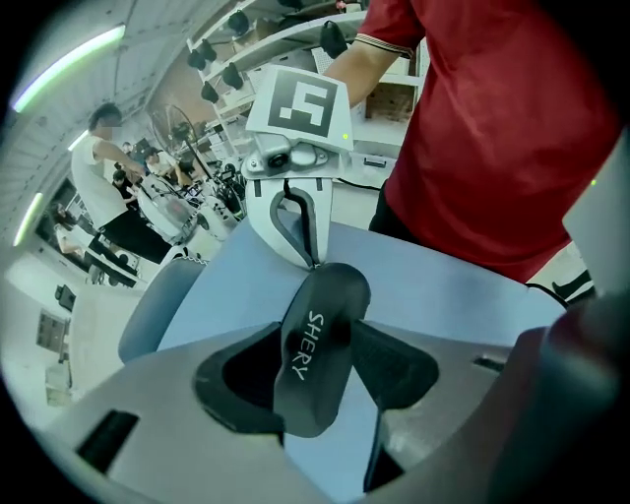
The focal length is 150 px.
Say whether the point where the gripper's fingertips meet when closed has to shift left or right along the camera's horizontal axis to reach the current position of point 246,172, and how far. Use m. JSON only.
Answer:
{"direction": "left", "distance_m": 0.072}

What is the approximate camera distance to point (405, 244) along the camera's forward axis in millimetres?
203

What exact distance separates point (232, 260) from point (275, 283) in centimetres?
9.0

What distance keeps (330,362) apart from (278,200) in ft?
0.48

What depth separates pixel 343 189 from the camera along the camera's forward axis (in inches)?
59.92

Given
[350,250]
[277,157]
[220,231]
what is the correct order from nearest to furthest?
[277,157] → [350,250] → [220,231]

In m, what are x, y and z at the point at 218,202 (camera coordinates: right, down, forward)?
(-0.878, -0.426, 1.154)

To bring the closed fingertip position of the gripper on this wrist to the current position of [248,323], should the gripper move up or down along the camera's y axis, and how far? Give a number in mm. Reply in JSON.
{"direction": "down", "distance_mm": 42}

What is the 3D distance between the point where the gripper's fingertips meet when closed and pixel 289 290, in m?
0.09

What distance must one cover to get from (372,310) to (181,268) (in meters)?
0.33

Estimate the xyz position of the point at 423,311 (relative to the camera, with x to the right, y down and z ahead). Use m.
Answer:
(0.131, 0.076, 0.152)

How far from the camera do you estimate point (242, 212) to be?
142.3 cm

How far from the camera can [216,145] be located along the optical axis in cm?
170.1

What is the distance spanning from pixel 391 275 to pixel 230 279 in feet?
0.76

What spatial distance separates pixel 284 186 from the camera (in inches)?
5.76

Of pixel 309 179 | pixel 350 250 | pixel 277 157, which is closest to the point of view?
pixel 277 157

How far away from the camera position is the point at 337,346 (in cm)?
10.3

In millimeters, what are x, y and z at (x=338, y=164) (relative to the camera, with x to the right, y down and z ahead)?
(24, -93, 148)

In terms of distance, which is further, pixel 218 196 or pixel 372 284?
pixel 218 196

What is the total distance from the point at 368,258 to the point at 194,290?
0.28 meters

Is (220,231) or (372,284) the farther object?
(220,231)

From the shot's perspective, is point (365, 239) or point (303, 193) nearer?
point (303, 193)

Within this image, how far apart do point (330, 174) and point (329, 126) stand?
49 millimetres

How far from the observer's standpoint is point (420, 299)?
160 millimetres

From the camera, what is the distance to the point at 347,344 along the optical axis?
117 millimetres

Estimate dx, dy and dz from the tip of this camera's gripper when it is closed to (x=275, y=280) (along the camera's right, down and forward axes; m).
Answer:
(-0.065, -0.011, 0.091)

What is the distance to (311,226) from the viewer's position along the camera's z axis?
15.6cm
